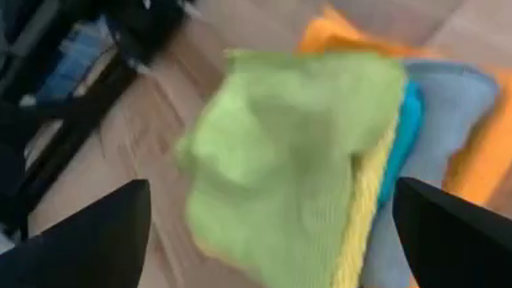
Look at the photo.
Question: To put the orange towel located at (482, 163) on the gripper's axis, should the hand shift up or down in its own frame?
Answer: down

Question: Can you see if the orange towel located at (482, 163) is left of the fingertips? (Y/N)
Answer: N

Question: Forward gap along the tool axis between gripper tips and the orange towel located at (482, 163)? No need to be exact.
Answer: approximately 12 centimeters

